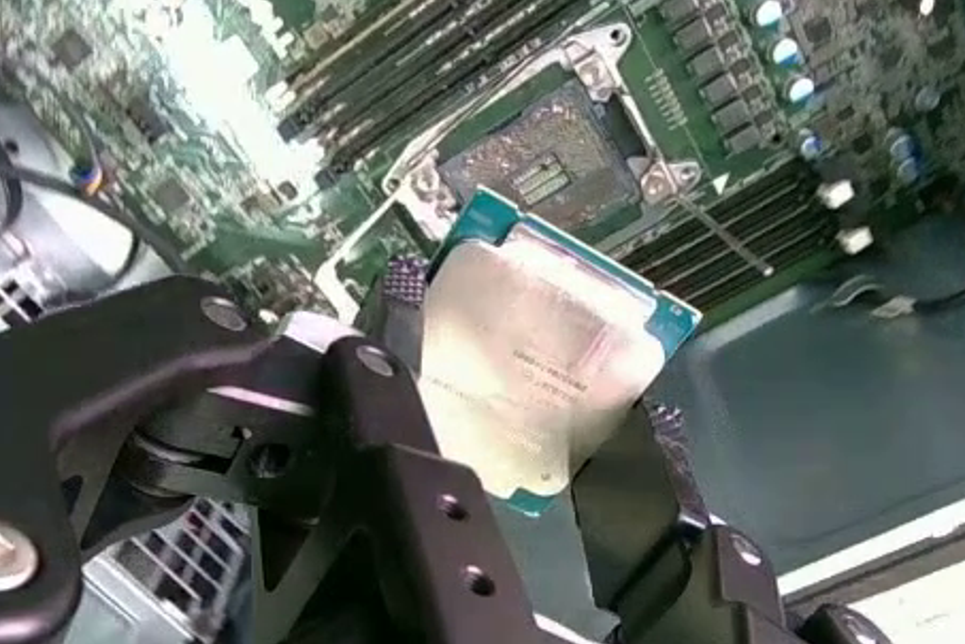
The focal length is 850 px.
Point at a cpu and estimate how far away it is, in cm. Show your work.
Location: (529, 367)
Edges: (423, 299), (620, 417)
Span in pixels = √((620 − 423)² + (417 − 299)²) = 230 px
Physical span ≈ 4.0 cm
Depth = focal length × physical span / span in pixels = 850 × 4.0 / 230 = 14.8 cm
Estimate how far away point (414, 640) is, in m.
0.07
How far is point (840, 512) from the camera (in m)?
0.24
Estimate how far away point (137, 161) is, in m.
0.32
